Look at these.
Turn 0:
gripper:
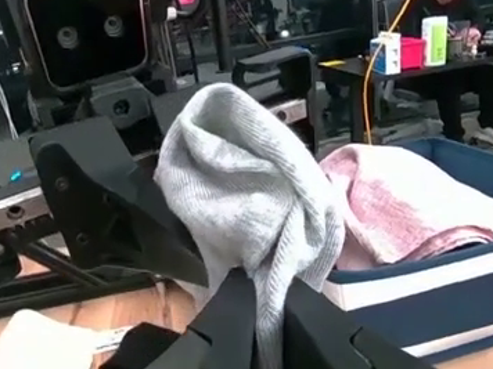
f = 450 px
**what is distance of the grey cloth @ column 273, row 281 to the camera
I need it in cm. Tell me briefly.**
9.2 cm.

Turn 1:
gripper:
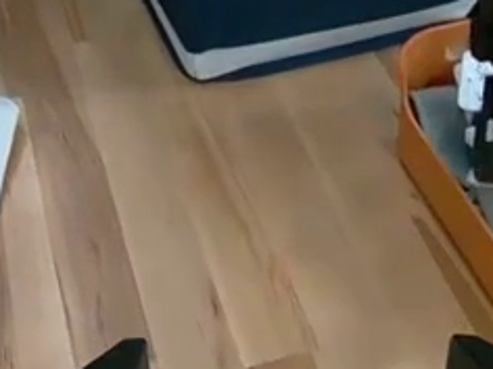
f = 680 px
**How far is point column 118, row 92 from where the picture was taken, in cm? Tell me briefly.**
About 50.1 cm.

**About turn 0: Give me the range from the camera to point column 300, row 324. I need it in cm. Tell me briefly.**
Maybe 7.5 cm.

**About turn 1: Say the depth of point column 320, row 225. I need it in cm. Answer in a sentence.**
That's 42.9 cm.

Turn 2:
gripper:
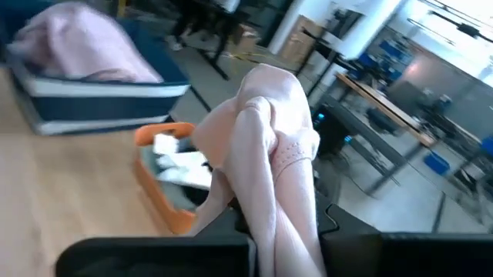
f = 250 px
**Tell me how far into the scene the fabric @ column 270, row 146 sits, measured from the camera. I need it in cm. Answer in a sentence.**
The camera is 8.6 cm from the fabric @ column 270, row 146.

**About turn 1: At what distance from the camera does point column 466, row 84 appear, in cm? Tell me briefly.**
42.7 cm, roughly.

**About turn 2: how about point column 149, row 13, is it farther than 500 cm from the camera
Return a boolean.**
False

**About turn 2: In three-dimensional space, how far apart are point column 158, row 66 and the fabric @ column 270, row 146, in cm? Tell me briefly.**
58.6 cm

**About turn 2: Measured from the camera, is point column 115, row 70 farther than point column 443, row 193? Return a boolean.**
False

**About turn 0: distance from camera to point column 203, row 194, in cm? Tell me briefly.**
Looks like 11.3 cm.

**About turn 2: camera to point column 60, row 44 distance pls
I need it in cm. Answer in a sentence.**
That's 39.3 cm.

